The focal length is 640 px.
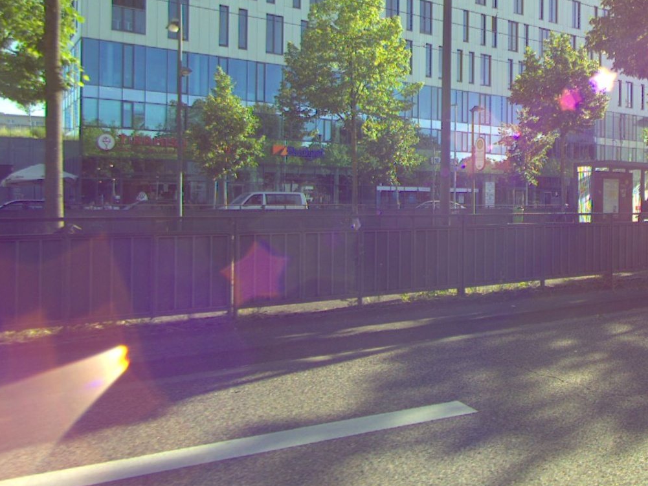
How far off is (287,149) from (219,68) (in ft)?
53.5

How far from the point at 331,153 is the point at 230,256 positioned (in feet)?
139

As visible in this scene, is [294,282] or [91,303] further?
[294,282]

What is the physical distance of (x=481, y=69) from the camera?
181ft

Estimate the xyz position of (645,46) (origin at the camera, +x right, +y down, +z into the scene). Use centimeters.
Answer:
(552, -324, 1020)

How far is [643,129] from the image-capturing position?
30.6 m

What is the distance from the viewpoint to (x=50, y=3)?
5.83 m

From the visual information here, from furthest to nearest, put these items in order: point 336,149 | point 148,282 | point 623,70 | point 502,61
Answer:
point 502,61
point 336,149
point 623,70
point 148,282

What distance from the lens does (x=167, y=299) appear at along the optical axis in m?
6.02

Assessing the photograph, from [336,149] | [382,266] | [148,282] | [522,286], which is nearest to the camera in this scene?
[148,282]

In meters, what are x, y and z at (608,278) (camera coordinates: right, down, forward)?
(4.15, 0.51, 8.92)

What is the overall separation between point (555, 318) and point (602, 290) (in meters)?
1.50

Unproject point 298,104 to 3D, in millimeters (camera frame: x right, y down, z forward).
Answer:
(-787, -4151, 19845)

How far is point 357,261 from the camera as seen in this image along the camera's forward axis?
22.6 ft

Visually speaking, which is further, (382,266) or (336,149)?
(336,149)

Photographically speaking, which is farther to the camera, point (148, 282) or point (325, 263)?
point (325, 263)

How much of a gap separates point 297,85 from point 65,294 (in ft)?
47.6

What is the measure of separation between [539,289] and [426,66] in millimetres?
47276

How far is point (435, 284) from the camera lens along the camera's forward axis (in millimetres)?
7496

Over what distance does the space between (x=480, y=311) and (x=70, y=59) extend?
483cm

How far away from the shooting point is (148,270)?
234 inches

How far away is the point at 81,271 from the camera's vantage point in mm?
5695

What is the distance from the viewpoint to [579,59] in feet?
77.7
